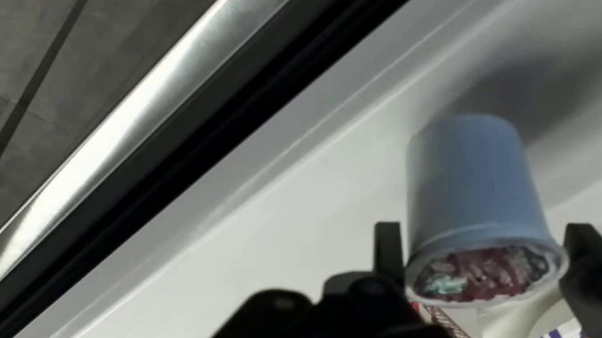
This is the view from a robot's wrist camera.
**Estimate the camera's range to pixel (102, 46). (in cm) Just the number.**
113.9

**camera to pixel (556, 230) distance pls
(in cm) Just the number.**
21.1

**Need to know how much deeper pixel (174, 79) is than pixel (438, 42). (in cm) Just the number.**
3.9

